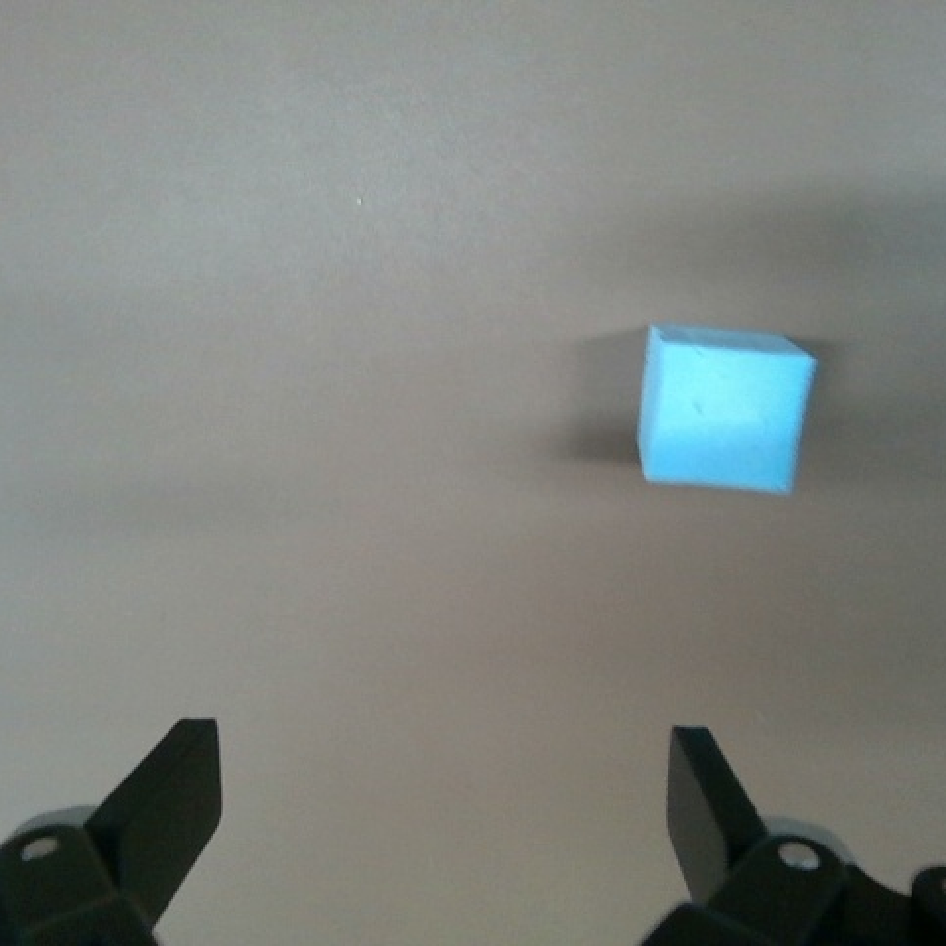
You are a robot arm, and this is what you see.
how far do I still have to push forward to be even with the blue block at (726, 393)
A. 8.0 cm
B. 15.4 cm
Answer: B.
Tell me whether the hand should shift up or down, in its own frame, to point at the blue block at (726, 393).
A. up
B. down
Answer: A.
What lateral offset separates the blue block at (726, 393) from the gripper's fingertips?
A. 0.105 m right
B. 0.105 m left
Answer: A.
